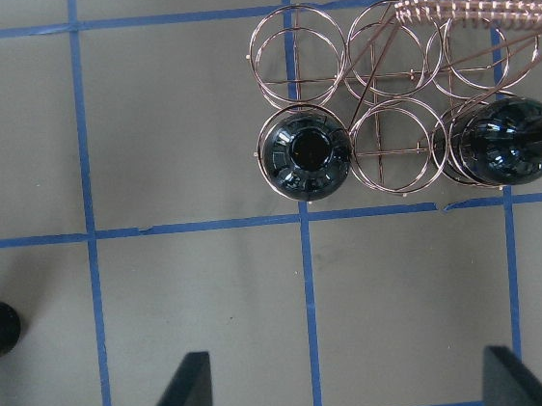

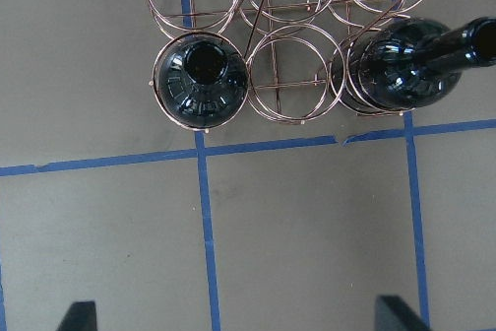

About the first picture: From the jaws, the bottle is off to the right as seen in the photo.
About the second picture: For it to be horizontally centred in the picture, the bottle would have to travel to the left.
